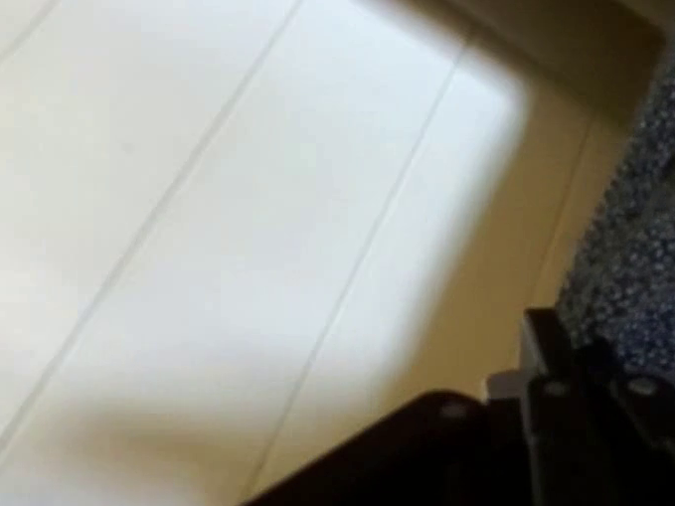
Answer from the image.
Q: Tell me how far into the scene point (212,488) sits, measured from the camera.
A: Approx. 292 mm
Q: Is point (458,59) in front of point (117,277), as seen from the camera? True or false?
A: False
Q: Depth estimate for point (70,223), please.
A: Approx. 308 mm
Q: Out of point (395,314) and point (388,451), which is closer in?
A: Point (388,451)
